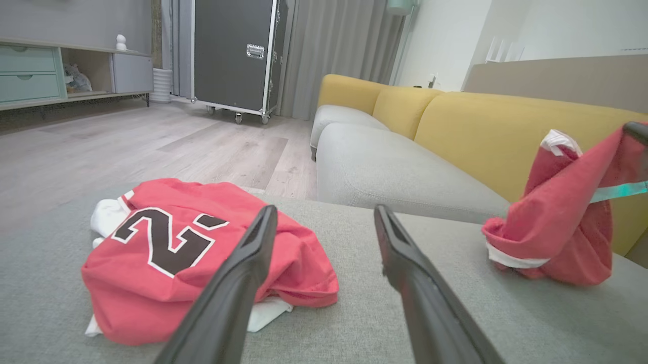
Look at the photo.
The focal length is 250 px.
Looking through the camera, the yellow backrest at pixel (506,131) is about 887mm away.
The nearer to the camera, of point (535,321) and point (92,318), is point (92,318).
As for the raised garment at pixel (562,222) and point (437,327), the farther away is the raised garment at pixel (562,222).
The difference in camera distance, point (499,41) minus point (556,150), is 1335mm.
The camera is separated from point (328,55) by 3224mm.
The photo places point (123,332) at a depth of 154mm.
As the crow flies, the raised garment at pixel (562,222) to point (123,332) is 382mm.
